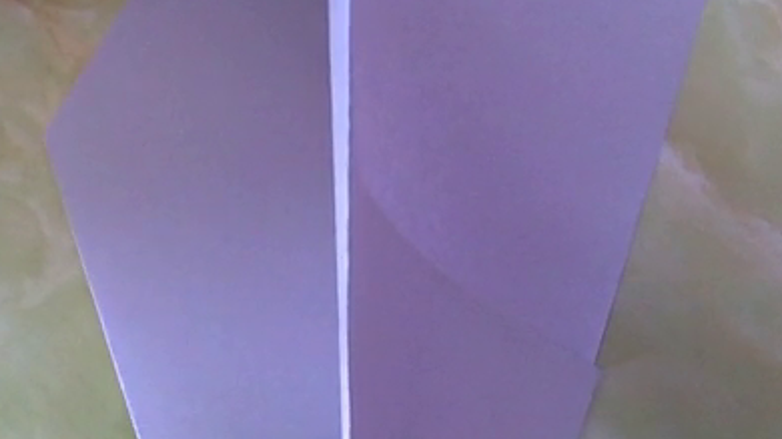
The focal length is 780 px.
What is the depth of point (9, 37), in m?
0.14
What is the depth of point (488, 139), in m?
0.14
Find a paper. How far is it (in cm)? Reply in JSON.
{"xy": [355, 145], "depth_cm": 13.5}
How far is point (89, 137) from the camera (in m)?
0.13
